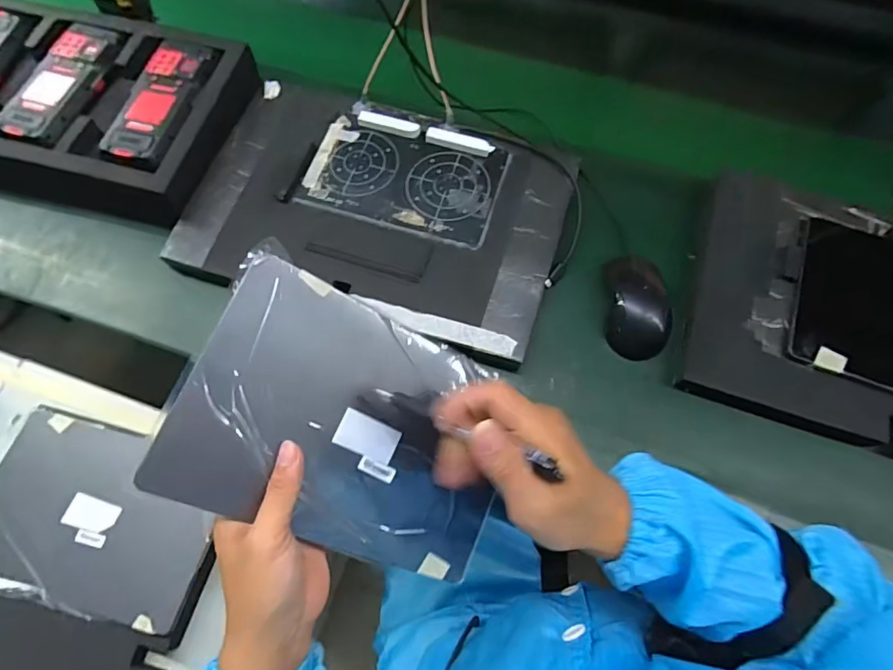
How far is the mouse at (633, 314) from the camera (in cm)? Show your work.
Opposite edges: (635, 256), (639, 361)
True size ≈ 10.9 cm
Size in pixels = √((639 − 635)² + (361 − 256)²) = 105 px
Focal length ≈ 500 px
Distance from the camera = focal length × true size ÷ size in pixels = 500 × 10.9 ÷ 105 = 51.9 cm
